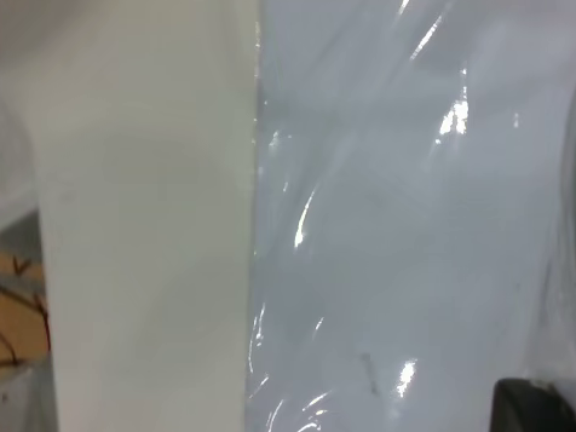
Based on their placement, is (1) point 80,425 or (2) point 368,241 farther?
(1) point 80,425

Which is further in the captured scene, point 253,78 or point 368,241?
point 253,78

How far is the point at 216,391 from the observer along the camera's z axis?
28.5 centimetres

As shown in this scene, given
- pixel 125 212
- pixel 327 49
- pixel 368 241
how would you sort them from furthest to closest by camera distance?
pixel 125 212, pixel 327 49, pixel 368 241

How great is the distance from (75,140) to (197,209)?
10.0 centimetres

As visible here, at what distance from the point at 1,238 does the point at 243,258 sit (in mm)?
763

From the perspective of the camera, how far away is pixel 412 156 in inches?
9.21

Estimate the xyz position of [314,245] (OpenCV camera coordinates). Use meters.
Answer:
(0.009, 0.010, 0.249)

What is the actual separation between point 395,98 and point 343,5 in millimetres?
65

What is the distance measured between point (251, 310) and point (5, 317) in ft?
4.702

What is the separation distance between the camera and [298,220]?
0.259 meters

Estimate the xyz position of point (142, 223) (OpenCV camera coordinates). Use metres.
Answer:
(-0.066, 0.003, 0.332)

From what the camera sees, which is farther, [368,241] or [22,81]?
[22,81]

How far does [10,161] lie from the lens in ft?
3.105

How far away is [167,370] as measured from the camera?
0.302 metres

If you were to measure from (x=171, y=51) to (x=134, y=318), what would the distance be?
0.417 ft

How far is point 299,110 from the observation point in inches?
11.62

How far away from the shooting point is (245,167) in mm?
305

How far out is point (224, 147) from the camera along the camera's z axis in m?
0.314

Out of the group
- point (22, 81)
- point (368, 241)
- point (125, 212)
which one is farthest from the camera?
point (22, 81)

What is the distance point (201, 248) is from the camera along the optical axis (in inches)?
12.11

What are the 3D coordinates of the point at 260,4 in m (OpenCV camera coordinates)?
(-0.012, -0.092, 0.322)
